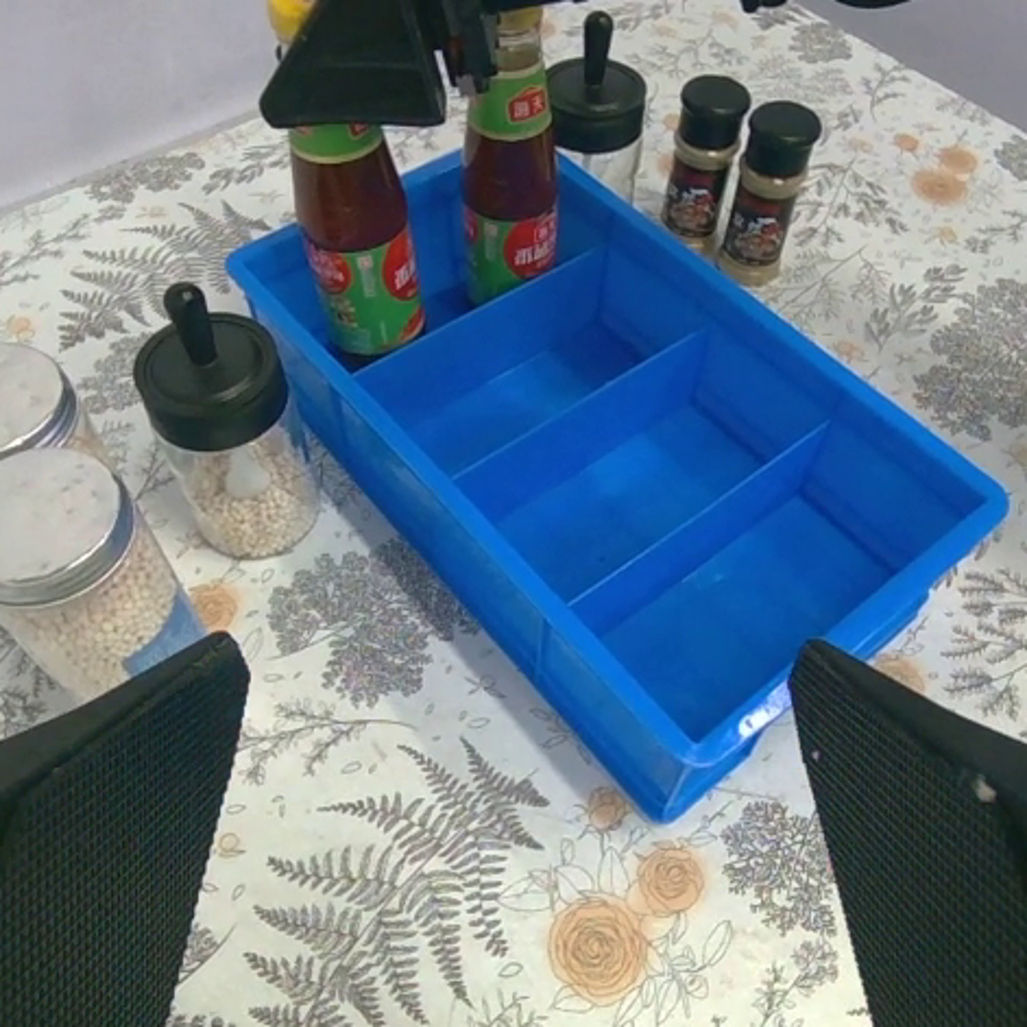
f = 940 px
The distance between the lens and the black cap at pixel column 206, row 369 is 394 mm.
The width of the black cap at pixel column 206, row 369 is 64 mm.
The vector from the black cap at pixel column 206, row 369 to the blue tray at pixel column 526, row 463 has a length of 155 mm.
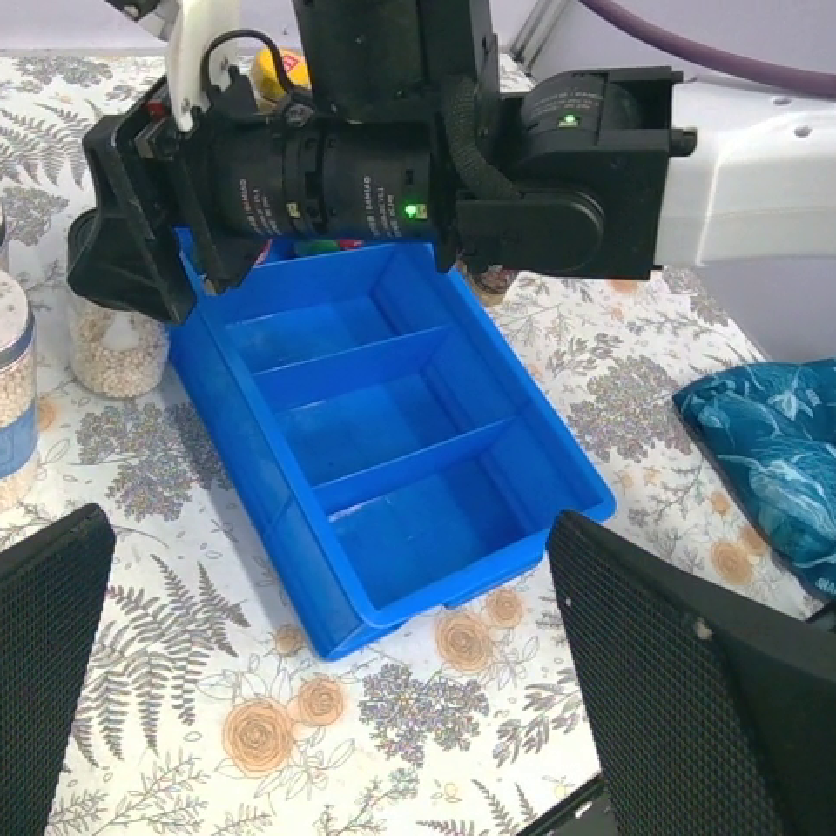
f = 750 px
The distance between the lens and the blue tray is 485 mm.
The width of the blue tray is 205 mm.
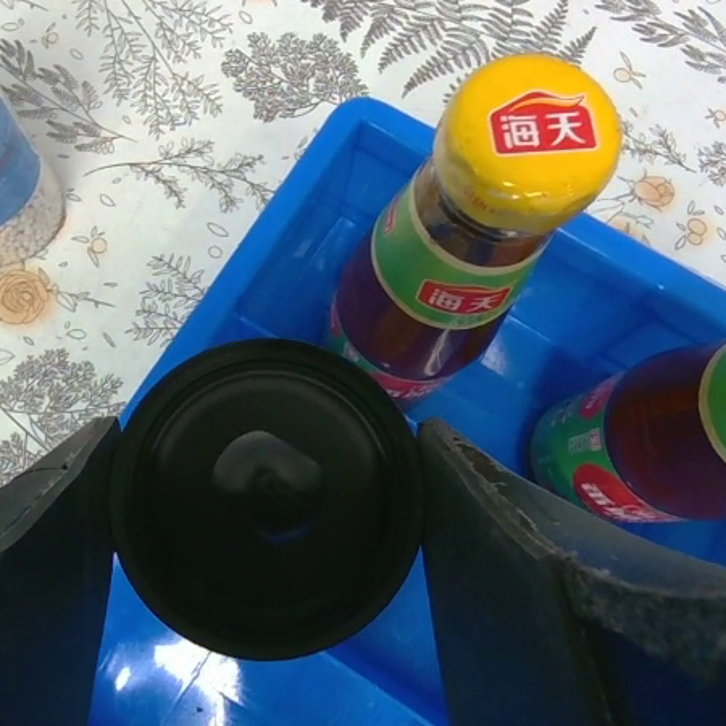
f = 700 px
The distance between the lens and the black domed cap at pixel column 263, row 491 is 124 mm.
The width of the black domed cap at pixel column 263, row 491 is 57 mm.
